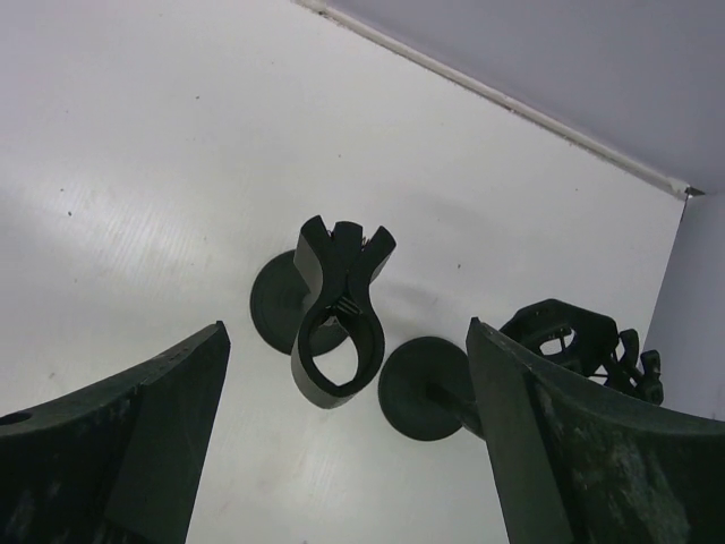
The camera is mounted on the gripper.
**Question:** Depth check: which is nearer the camera, the surface at [580, 355] or the surface at [224, 214]?
**Answer:** the surface at [580, 355]

**Question:** The surface at [256, 322] vs the surface at [92, 524]: is the first one nearer the camera? (Y/N)
**Answer:** N

**Question:** Give the depth of the surface at [463, 59] relative to the camera. Roughly is fine.
**Answer:** 20 inches

**Question:** Report the depth value at the surface at [372, 122]. Roughly is fine.
**Answer:** 19 inches

**Question:** Give the depth of the surface at [423, 371] relative to the camera. Roughly is fine.
**Answer:** 18 inches

**Question:** What's the straight distance from the surface at [92, 524] over to the surface at [463, 59]? Roughly is fine.
**Answer:** 21 inches

